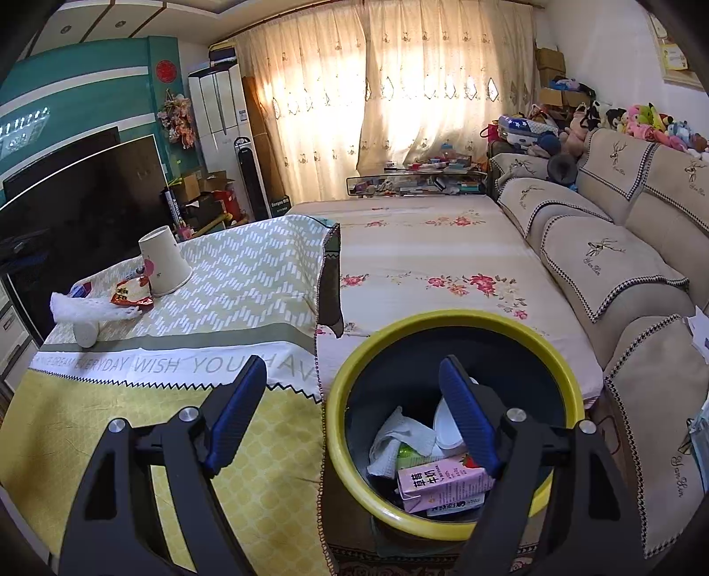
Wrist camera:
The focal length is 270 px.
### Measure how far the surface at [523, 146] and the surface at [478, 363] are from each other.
~2.1 m

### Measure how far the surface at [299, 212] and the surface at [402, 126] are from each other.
~1.3 m

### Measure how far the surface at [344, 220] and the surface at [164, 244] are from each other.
~1.7 m

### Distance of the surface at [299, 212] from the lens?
~2.3 m

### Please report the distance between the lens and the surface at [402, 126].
~2.2 m

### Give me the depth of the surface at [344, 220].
~1.9 m

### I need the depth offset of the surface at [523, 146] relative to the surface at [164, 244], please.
~1.2 m

